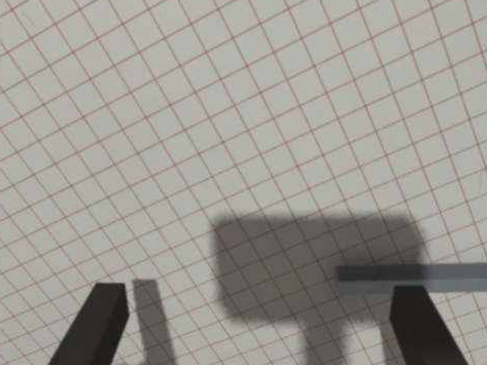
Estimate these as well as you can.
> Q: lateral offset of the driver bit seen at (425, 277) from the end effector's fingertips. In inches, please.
2.0 inches to the right or so.
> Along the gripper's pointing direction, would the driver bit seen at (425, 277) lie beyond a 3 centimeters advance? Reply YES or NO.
NO
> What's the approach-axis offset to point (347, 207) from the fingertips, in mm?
Something like 23 millimeters.
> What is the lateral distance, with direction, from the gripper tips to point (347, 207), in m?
Approximately 0.027 meters to the right.
